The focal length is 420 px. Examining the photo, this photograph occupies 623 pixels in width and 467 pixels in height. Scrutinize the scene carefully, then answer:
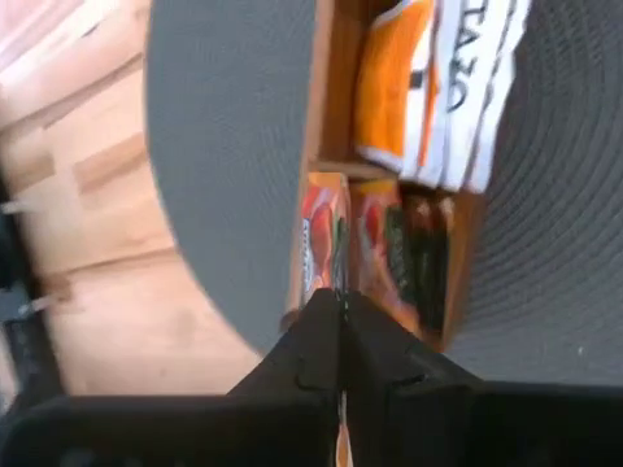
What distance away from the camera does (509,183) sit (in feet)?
0.667

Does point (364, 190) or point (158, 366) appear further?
point (158, 366)

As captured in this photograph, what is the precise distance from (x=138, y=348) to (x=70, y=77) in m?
0.246

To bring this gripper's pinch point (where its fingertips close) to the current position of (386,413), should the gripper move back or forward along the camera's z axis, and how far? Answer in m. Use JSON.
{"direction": "back", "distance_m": 0.045}

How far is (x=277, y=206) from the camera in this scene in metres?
0.272

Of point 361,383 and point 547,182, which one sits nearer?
point 361,383

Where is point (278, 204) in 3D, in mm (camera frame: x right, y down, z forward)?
(-21, -19, 271)

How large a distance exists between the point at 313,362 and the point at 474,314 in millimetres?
179

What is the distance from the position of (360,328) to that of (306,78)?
19.6 centimetres

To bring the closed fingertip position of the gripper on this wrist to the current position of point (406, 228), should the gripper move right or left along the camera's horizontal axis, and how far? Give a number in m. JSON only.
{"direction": "right", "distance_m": 0.030}

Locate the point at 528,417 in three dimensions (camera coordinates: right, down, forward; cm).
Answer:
(1.8, 1.5, 3.6)

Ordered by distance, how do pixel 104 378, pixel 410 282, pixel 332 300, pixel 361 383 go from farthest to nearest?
1. pixel 104 378
2. pixel 410 282
3. pixel 332 300
4. pixel 361 383

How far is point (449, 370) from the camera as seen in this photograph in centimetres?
6.6

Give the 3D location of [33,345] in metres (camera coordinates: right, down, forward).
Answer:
(-0.303, 0.123, 0.443)

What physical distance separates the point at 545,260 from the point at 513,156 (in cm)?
5.1

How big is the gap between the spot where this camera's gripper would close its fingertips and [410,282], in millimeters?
61

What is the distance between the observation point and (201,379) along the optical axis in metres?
0.342

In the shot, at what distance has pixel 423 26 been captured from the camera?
0.477 feet

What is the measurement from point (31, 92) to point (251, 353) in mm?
321

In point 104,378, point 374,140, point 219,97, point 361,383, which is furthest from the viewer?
point 104,378

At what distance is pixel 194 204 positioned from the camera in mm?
307

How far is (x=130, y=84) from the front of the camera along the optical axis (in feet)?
1.043

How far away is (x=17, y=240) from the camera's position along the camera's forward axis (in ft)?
1.416

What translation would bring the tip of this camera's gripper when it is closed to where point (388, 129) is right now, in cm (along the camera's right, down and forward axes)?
(2.4, -6.1, 6.0)

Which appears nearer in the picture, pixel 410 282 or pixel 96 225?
pixel 410 282

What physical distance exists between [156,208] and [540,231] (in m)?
0.265

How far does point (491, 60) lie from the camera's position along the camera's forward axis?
0.426 ft
